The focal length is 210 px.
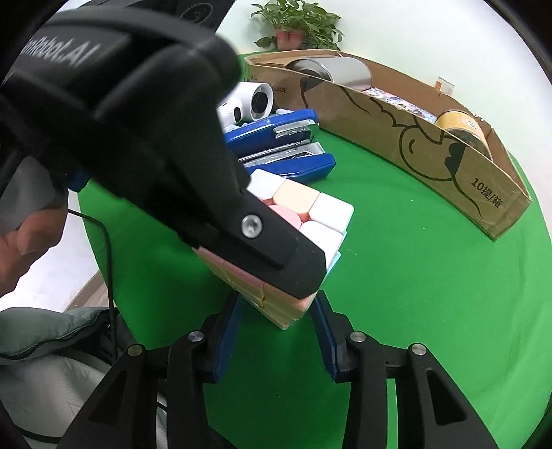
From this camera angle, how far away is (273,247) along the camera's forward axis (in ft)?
0.208

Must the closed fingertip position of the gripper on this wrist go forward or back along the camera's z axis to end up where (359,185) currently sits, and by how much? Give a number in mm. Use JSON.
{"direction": "forward", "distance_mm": 74}

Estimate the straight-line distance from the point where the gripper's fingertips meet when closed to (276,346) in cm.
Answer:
3.4

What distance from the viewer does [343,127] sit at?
0.241 meters

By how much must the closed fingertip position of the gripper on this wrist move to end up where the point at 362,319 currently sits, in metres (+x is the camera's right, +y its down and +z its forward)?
(0.058, 0.021, 0.001)

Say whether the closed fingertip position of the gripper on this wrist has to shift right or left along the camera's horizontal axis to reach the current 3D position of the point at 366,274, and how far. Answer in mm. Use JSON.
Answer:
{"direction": "right", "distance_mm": 66}

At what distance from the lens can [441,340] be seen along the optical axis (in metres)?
0.115

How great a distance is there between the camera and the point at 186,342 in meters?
0.072

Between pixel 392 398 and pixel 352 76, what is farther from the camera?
pixel 352 76

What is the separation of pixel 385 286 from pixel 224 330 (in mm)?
121

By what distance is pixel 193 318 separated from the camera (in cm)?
13.2

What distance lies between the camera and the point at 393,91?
0.415m

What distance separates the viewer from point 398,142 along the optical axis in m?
0.205

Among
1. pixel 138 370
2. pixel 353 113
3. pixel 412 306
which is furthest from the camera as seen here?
pixel 353 113

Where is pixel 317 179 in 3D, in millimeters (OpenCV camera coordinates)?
(40, -55, 199)

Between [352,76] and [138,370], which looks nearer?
[138,370]

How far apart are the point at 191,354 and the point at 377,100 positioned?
0.911 ft

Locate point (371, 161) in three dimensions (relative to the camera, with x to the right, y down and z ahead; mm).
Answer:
(116, -92, 230)

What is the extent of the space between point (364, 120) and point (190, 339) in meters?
0.272

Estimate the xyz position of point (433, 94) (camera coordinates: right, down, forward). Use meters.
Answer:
(0.410, -0.371, 0.345)

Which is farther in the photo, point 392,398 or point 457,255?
point 457,255

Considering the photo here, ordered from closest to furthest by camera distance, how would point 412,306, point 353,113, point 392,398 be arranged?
point 392,398 < point 412,306 < point 353,113

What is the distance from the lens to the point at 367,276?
0.148 metres

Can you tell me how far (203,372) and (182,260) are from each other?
10.9cm

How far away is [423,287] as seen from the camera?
0.141 m

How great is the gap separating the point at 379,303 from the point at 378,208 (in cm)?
9.5

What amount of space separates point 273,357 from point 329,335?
2.18 inches
